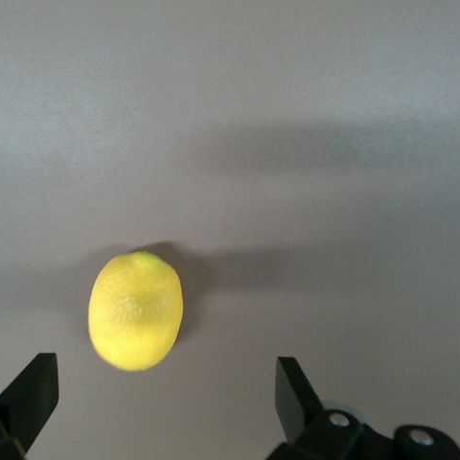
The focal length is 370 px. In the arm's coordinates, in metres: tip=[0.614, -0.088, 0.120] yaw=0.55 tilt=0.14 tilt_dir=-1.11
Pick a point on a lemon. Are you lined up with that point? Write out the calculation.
Lemon: at (135, 309)
Where the gripper would land: (176, 304)
Gap right in the image ≈ -0.024 m
Gap up in the image ≈ 0.003 m
Image right, in the arm's axes = (cos(yaw), sin(yaw)) = (cos(0.55), sin(0.55)) = (0.853, 0.523)
Image up, in the arm's axes = (-sin(yaw), cos(yaw)) = (-0.523, 0.853)
Move = gap right × image right + gap up × image up = -0.024 × (0.853, 0.523) + 0.003 × (-0.523, 0.853) = (-0.022, -0.010) m
New position = tip + move = (0.614, -0.088) + (-0.022, -0.010) = (0.592, -0.098) m
Distance to move = √((-0.022)² + (-0.010)²) = 0.024 m
Lined up (within 0.02 m)? 0.024 ≥ 0.02, so no
